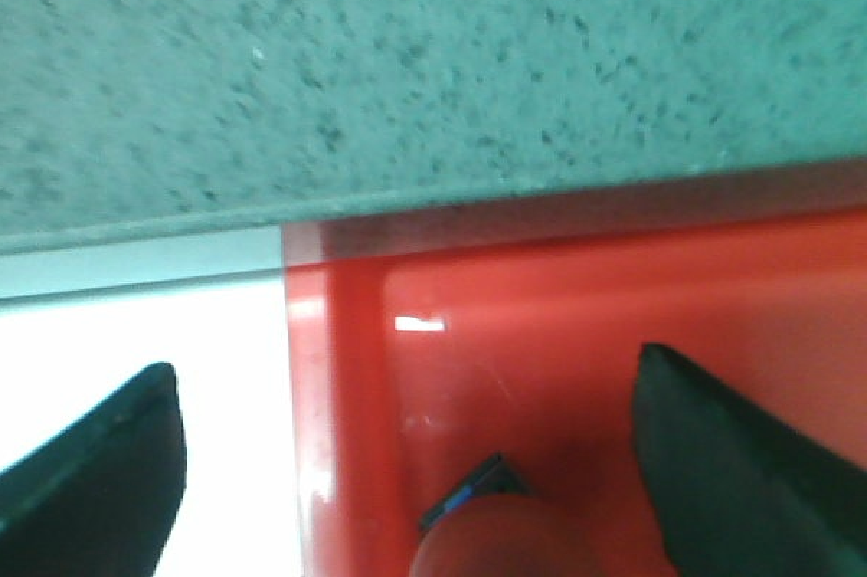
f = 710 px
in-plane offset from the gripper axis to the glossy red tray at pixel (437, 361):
Right 0.007 metres; down 0.046 metres
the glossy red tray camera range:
0.214 metres
